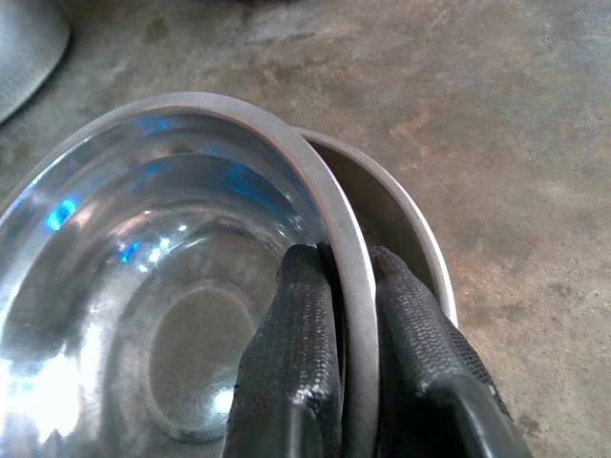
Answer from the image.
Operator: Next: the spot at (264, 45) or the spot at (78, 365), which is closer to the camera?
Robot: The spot at (78, 365)
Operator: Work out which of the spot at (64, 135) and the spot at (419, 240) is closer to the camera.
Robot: The spot at (419, 240)
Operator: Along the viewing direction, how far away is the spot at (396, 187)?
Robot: 14.5 centimeters
